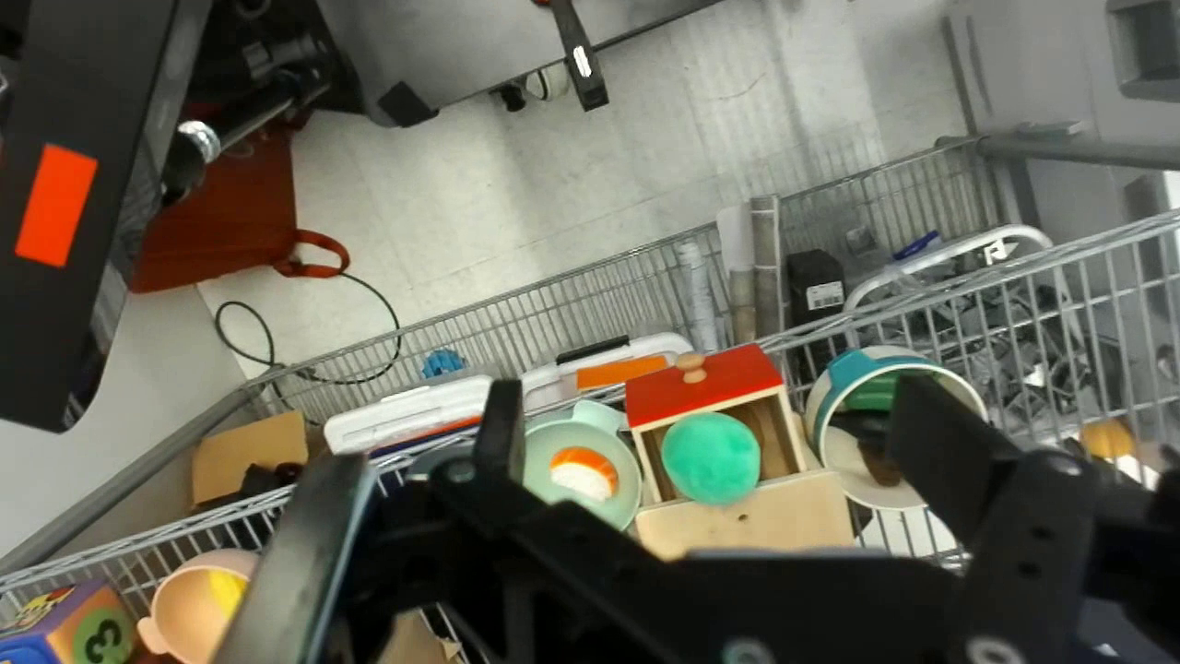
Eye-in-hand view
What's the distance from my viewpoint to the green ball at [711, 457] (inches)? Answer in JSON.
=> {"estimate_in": 17.4}
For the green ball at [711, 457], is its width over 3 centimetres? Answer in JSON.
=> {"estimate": true}
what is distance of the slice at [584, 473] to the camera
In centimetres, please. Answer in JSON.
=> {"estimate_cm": 56.9}
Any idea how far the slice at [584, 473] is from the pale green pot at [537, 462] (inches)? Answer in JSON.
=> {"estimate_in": 1.6}
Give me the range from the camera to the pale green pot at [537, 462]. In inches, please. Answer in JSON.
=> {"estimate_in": 22.4}
